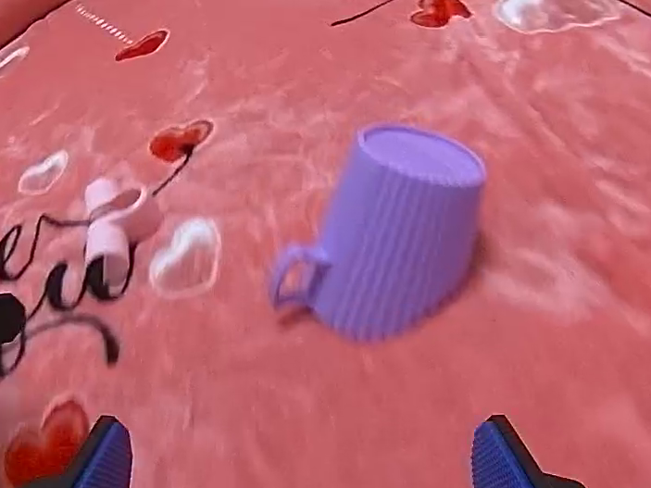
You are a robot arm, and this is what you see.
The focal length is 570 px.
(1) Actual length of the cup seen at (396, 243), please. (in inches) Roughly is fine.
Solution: 4
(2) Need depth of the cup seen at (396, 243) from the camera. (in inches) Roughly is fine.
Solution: 8
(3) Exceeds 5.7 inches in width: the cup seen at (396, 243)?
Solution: nope
